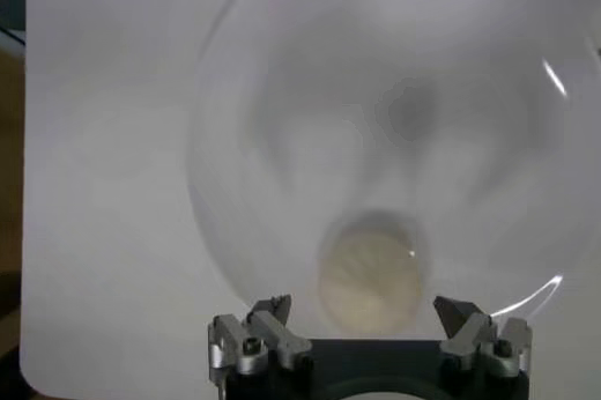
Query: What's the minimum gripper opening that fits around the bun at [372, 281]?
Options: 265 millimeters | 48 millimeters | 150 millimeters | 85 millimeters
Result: 85 millimeters
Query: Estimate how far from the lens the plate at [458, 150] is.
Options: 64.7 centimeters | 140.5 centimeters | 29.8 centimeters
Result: 29.8 centimeters
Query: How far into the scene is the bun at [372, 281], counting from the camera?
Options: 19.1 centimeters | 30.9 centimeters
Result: 30.9 centimeters
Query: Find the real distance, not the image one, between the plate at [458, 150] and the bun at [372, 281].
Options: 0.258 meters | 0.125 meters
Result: 0.125 meters
